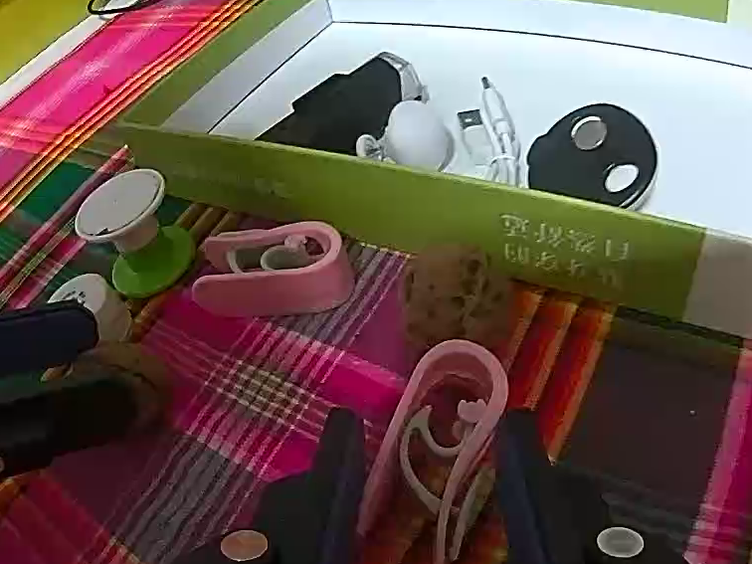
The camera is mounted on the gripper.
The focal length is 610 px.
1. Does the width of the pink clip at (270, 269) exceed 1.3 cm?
yes
